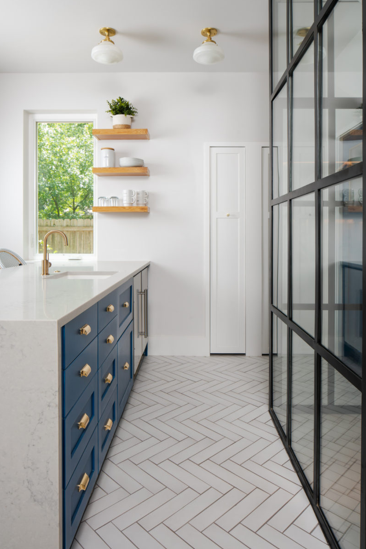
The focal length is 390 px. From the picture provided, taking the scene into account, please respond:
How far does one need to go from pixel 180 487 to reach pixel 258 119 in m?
3.01

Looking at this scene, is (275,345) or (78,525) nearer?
(78,525)

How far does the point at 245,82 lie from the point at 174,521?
11.1 feet

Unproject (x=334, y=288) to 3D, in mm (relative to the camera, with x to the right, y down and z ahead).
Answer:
(491, 46, 1260)

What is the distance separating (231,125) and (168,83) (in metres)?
0.69

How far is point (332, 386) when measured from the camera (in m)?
1.28

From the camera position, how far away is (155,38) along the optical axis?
2.87m

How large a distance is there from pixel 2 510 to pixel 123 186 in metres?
2.87

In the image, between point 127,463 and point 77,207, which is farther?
point 77,207

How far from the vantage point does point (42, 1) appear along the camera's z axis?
243 centimetres

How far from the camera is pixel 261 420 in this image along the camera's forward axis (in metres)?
2.27

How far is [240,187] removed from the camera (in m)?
3.50

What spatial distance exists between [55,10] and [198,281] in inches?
90.0

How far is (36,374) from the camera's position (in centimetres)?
105

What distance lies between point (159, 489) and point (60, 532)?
618 mm

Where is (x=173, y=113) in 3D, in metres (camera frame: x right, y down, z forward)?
(-0.09, -1.45, 3.50)

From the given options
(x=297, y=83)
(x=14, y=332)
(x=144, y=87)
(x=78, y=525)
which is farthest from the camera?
(x=144, y=87)

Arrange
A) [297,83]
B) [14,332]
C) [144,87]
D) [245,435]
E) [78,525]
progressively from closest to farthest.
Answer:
[14,332], [78,525], [297,83], [245,435], [144,87]

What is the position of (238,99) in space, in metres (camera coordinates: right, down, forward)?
(0.50, -1.57, 3.49)

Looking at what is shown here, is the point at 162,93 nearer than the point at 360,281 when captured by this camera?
No

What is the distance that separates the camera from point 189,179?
352 cm

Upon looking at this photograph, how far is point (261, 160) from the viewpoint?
3.48m

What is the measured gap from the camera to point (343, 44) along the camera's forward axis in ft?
3.77
